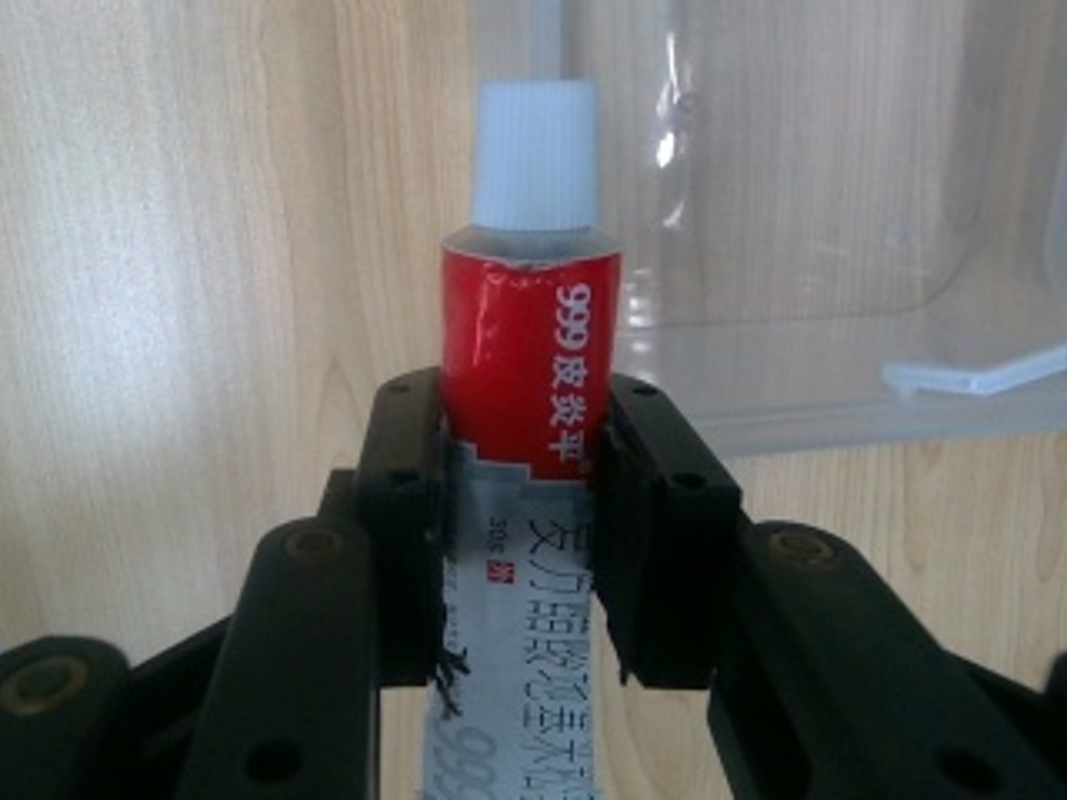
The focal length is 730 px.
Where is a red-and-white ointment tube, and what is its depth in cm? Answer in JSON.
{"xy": [528, 261], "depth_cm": 8.2}
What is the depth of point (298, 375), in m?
0.240
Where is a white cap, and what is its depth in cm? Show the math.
Pixel: (535, 158)
Edge pixels: (535, 81), (535, 228)
Size in the image = 228 - 81 = 147 px
Real size: about 1.6 cm
Depth = focal length * real size / size in the image = 730 * 1.6 / 147 = 7.9 cm
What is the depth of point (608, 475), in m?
0.088
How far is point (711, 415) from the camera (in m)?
0.262
